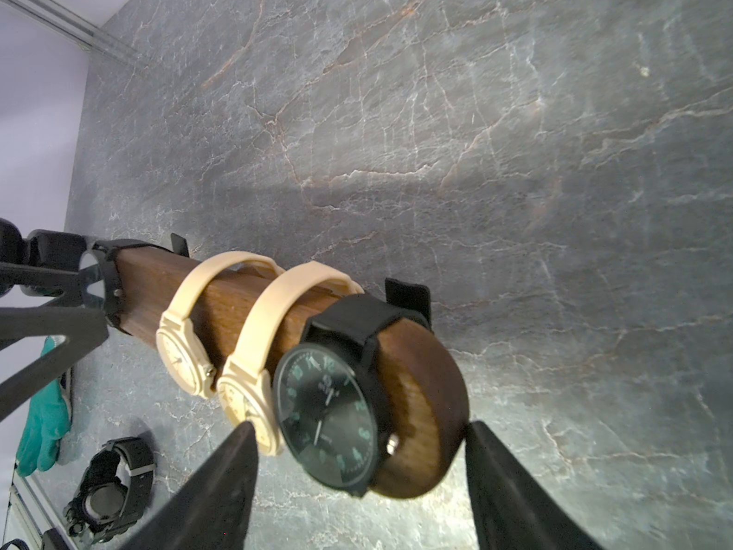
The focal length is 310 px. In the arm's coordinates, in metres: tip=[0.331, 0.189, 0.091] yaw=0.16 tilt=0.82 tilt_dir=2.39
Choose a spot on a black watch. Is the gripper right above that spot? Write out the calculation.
Black watch: pixel (332, 405)
Going straight down, the gripper lands at: (360, 442)
Gap right in the image ≈ -0.001 m
Gap up in the image ≈ 0.012 m
Image right, in the arm's axes = (cos(yaw), sin(yaw)) = (cos(0.16), sin(0.16)) = (0.987, 0.159)
Image up, in the arm's axes = (-sin(yaw), cos(yaw)) = (-0.159, 0.987)
Move = gap right × image right + gap up × image up = -0.001 × (0.987, 0.159) + 0.012 × (-0.159, 0.987) = (-0.003, 0.012) m
Target = tip + move = (0.331, 0.189) + (-0.003, 0.012) = (0.328, 0.201) m
Distance to move = √((-0.003)² + 0.012²) = 0.012 m
Lined up (within 0.02 m)? 0.012 < 0.02, so yes
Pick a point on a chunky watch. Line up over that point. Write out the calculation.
Chunky watch: pixel (246, 382)
Going straight down, the gripper lands at: (360, 442)
Gap right in the image ≈ -0.038 m
Gap up in the image ≈ 0.014 m
Image right, in the arm's axes = (cos(yaw), sin(yaw)) = (cos(0.16), sin(0.16)) = (0.987, 0.159)
Image up, in the arm's axes = (-sin(yaw), cos(yaw)) = (-0.159, 0.987)
Move = gap right × image right + gap up × image up = -0.038 × (0.987, 0.159) + 0.014 × (-0.159, 0.987) = (-0.040, 0.008) m
Target = tip + move = (0.331, 0.189) + (-0.040, 0.008) = (0.291, 0.197) m
Distance to move = √((-0.040)² + 0.008²) = 0.041 m
Lined up before the move (within 0.02 m)? 0.041 ≥ 0.02, so no
